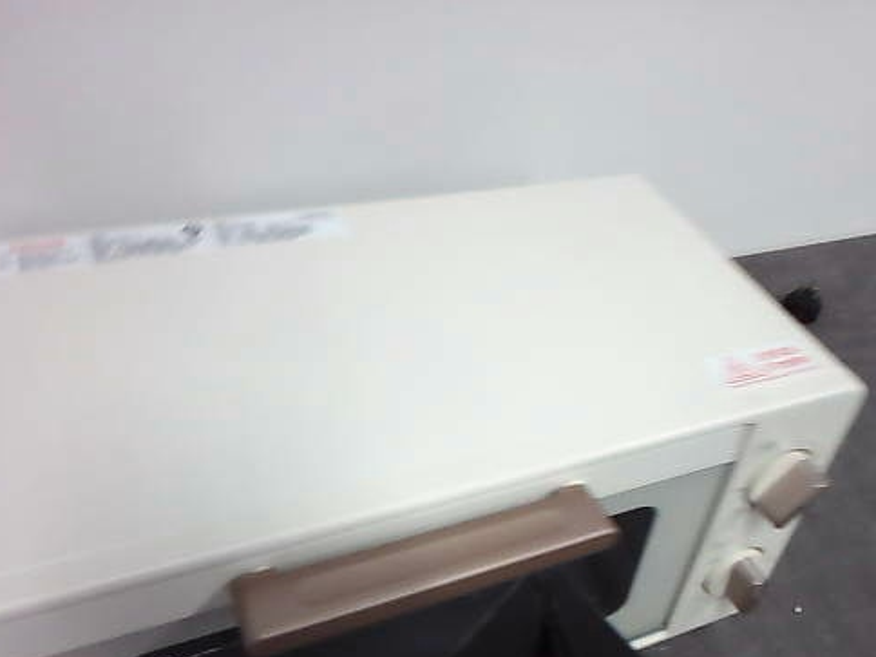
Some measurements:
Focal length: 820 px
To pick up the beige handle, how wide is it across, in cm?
about 2.6 cm
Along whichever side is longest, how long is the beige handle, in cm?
about 13.3 cm
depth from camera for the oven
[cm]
about 33.5 cm
